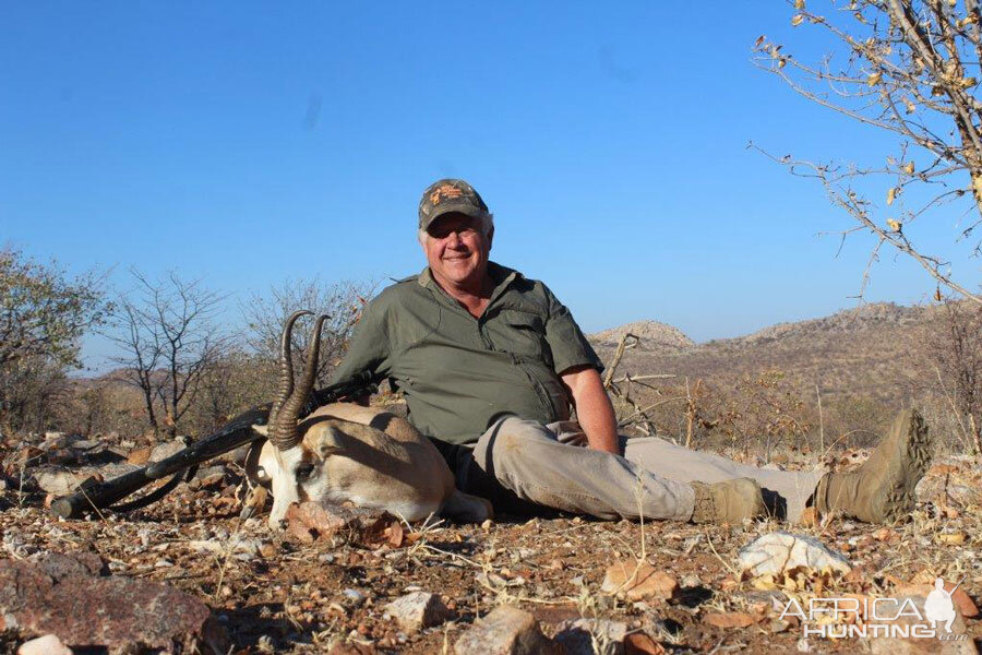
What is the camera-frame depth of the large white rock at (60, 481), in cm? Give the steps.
Opposite edges: (31, 474), (84, 480)
Actual size parallel to the image plane ≈ 31.1 cm
Size in the image = √((84 − 31)² + (480 − 474)²) = 53 px
Focal length ≈ 890 px
Depth = focal length × actual size ÷ size in the image = 890 × 31.1 ÷ 53 = 522.2 cm
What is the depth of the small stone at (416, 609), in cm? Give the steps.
Opposite edges: (387, 617), (441, 599)
Actual size parallel to the image plane ≈ 16.7 cm
Size in the image = √((441 − 387)² + (617 − 599)²) = 57 px
Depth = focal length × actual size ÷ size in the image = 890 × 16.7 ÷ 57 = 260.8 cm
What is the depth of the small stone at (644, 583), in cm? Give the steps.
Opposite edges: (604, 575), (678, 587)
Actual size parallel to the image plane ≈ 23.3 cm
Size in the image = √((678 − 604)² + (587 − 575)²) = 75 px
Depth = focal length × actual size ÷ size in the image = 890 × 23.3 ÷ 75 = 276.5 cm
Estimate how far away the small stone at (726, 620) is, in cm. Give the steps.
Opposite edges: (702, 620), (757, 620)
Actual size parallel to the image plane ≈ 15.9 cm
Size in the image = 757 − 702 = 55 px
Depth = focal length × actual size ÷ size in the image = 890 × 15.9 ÷ 55 = 257.3 cm
